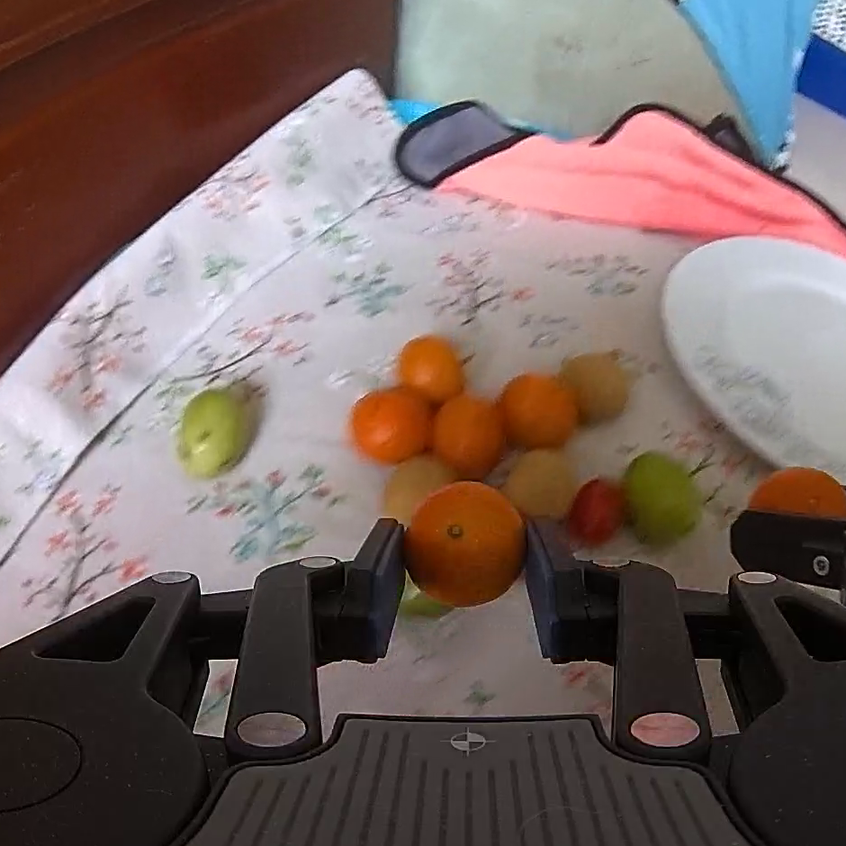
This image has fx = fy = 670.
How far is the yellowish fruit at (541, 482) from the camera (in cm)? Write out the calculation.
Real size ~ 2.5 cm
Edges: (512, 468), (573, 498)
Size in pixels = sqrt((573 - 512)**2 + (498 - 468)**2) = 68 px
Distance from the camera = focal length * real size / size in pixels = 670 * 2.5 / 68 = 24.6 cm
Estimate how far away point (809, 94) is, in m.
1.598
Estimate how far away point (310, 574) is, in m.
0.099
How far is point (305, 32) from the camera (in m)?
0.377
